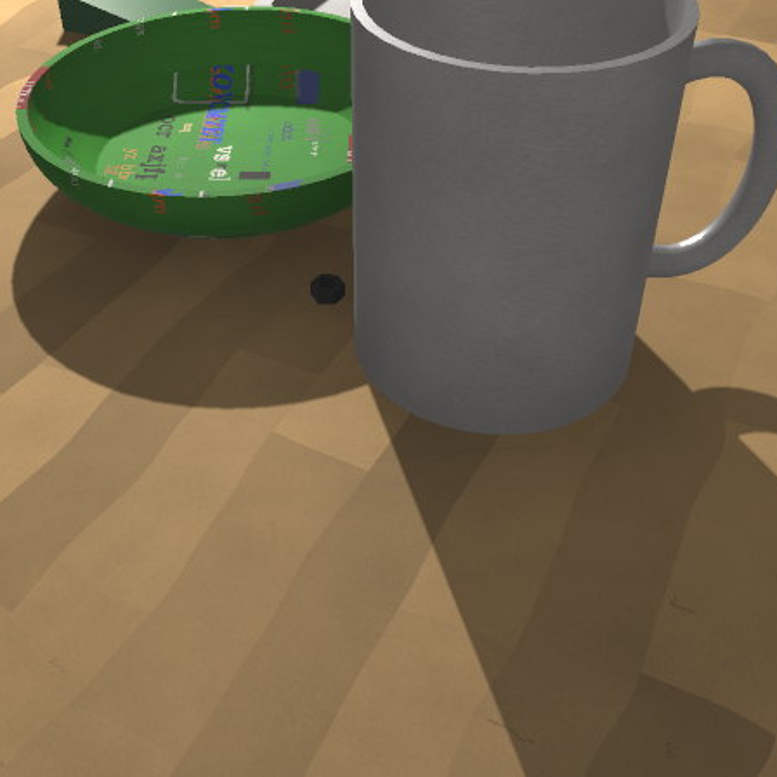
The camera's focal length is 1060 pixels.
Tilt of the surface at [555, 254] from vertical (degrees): 0°
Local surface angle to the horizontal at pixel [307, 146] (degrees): 0°
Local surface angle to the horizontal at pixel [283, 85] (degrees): 35°
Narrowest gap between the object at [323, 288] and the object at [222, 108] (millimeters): 18mm
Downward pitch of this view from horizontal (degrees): 42°
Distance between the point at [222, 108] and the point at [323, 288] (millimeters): 120mm
